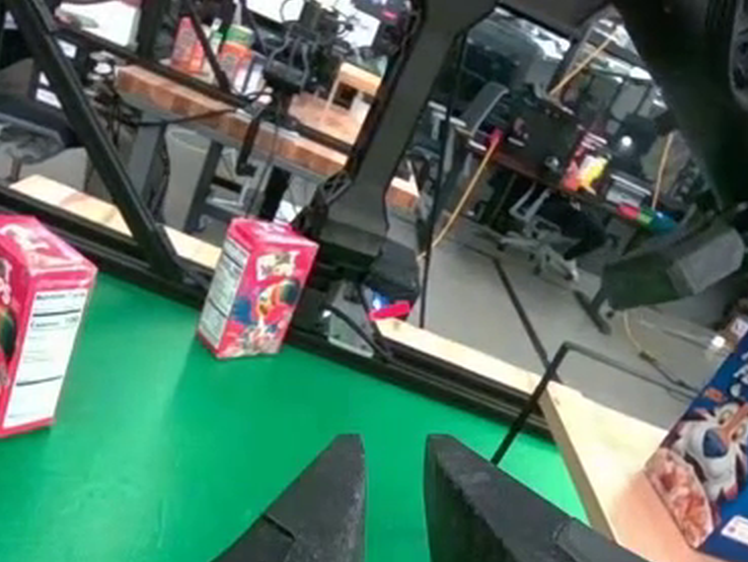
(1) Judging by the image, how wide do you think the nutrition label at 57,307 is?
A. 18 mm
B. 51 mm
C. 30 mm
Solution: C
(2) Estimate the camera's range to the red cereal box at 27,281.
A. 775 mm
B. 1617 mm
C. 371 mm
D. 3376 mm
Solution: C
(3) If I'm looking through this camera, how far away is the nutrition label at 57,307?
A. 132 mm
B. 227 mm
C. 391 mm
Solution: C
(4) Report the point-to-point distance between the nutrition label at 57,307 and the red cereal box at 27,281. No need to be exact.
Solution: 26 mm
